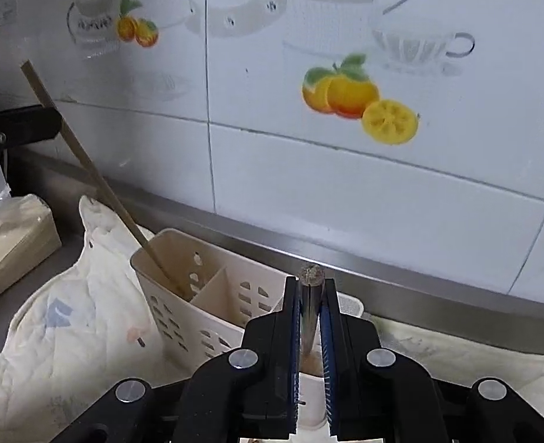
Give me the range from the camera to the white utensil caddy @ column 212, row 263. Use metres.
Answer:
It's 0.330 metres away.
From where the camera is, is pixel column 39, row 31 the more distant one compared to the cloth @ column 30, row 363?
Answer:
yes
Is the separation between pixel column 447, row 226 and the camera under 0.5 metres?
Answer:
yes
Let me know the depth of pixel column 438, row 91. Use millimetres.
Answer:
Approximately 239 millimetres.
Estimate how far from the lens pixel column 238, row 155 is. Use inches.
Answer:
Looks like 14.1 inches.
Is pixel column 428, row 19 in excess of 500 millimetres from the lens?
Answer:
no
